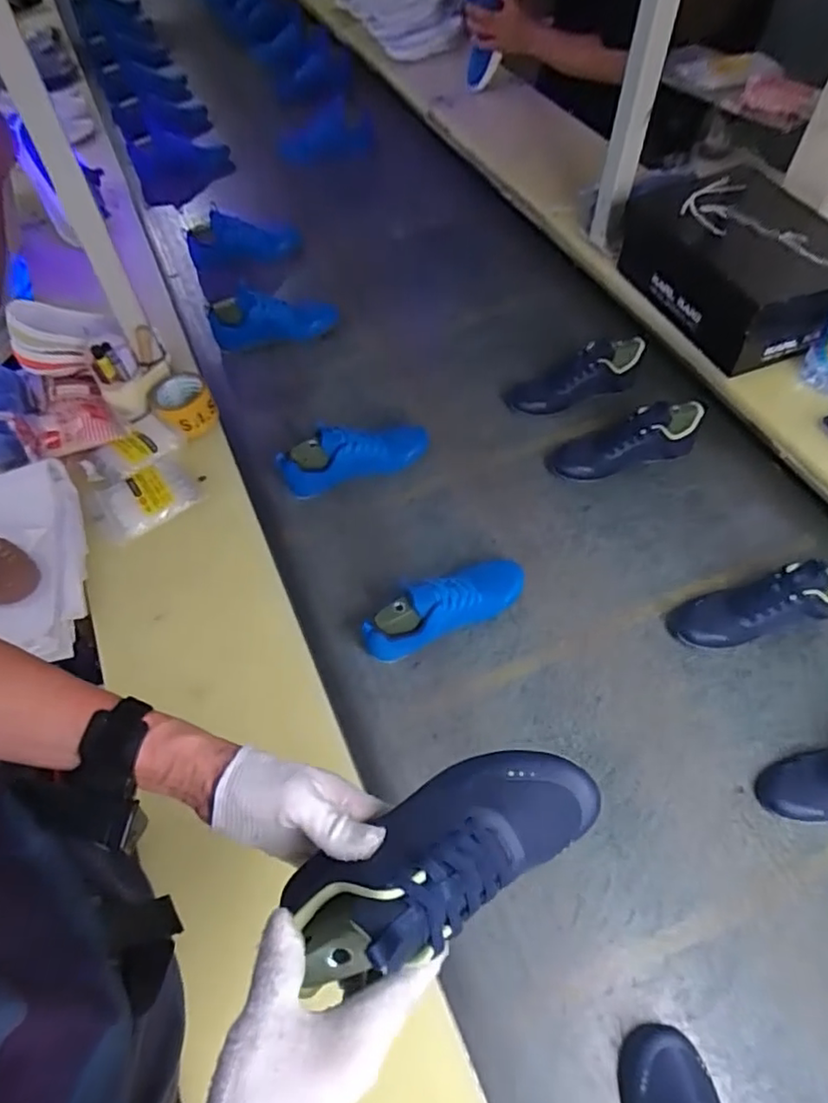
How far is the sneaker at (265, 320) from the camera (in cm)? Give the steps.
Edges: (210, 330), (337, 309)
Physical size parallel to the image plane ≈ 24.2 cm
Size in the image = √((337 - 210)² + (330 - 309)²) = 129 px
Focal length ≈ 610 px
Distance from the camera = focal length · physical size / size in the image = 610 · 24.2 / 129 = 114.4 cm
